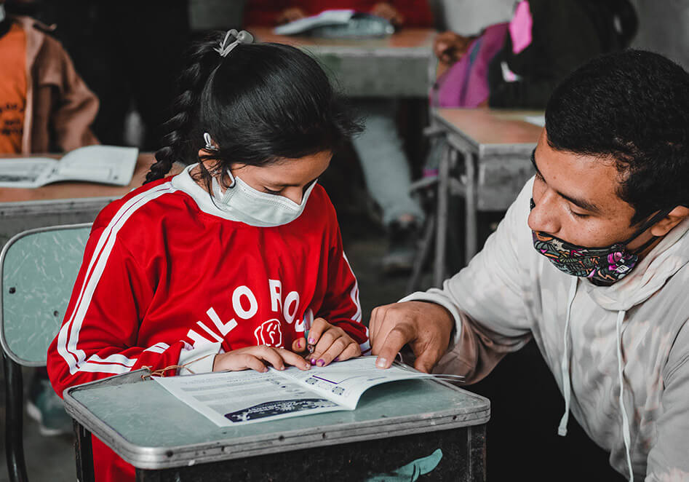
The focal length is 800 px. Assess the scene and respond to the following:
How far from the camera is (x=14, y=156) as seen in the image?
2.47 metres

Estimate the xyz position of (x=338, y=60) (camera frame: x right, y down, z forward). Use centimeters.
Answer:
(-3, -85, 376)

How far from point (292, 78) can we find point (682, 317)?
2.36 ft

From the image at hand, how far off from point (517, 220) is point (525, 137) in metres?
0.95

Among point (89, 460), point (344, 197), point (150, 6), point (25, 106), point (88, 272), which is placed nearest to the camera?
point (89, 460)

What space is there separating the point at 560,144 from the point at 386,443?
51 cm

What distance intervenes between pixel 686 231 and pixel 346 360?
0.56 metres

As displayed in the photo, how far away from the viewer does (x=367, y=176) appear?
4.38 m

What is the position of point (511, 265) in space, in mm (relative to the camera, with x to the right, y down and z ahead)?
(324, 47, 1553)

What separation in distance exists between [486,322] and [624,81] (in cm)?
61

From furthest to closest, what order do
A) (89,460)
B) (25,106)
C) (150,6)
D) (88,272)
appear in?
(150,6) > (25,106) > (88,272) > (89,460)

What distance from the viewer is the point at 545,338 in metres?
1.54

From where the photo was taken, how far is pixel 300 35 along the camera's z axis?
4137 mm

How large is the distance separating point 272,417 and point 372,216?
165 inches

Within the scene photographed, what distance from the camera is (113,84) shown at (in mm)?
3830

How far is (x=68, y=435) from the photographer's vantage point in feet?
7.97

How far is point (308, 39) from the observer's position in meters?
4.04

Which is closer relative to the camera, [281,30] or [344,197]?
[281,30]

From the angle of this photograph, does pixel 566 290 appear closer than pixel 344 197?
Yes

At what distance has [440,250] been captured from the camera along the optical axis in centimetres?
310

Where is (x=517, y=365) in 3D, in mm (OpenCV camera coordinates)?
(362, 259, 1676)

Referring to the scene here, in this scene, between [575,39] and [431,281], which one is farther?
[431,281]

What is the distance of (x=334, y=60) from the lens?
375 centimetres
